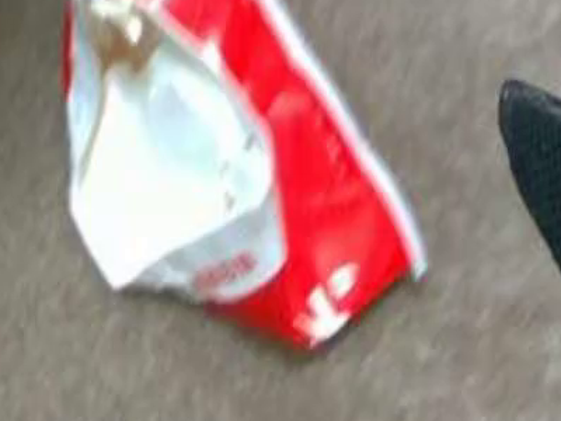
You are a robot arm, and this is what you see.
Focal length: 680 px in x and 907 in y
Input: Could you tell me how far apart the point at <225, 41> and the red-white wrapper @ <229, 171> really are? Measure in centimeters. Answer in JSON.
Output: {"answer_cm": 3.6}
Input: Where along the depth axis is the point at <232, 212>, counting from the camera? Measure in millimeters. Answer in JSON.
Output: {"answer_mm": 248}
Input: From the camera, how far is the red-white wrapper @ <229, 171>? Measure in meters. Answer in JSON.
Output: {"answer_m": 0.252}
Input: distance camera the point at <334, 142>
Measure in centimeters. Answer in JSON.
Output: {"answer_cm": 26.6}
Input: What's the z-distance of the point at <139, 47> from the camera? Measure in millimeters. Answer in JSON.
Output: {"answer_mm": 253}
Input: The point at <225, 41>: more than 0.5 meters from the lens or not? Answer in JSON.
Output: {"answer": false}
